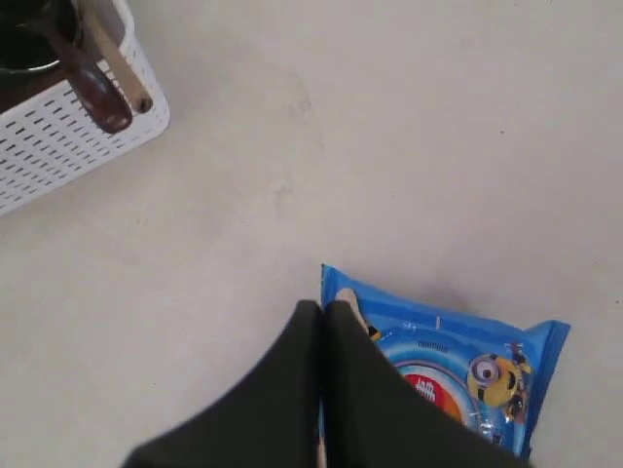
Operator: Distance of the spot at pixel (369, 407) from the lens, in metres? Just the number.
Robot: 0.070
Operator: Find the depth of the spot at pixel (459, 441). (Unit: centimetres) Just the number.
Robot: 6.1
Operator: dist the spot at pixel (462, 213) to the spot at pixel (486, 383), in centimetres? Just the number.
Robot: 10.1
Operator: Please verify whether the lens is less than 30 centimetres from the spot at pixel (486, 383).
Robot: Yep
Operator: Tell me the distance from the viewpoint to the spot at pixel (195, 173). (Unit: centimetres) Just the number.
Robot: 29.9
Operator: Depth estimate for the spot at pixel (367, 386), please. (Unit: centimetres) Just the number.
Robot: 7.8
